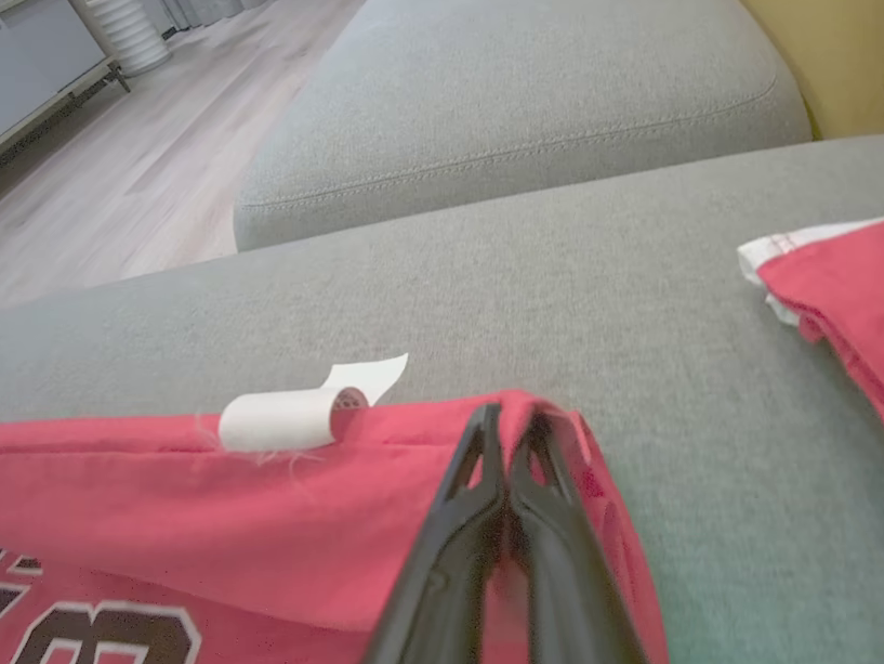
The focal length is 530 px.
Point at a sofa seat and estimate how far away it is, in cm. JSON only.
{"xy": [536, 66], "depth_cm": 48.7}
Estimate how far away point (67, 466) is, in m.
0.157
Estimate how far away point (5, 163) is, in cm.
219.6
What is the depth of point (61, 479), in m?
0.158
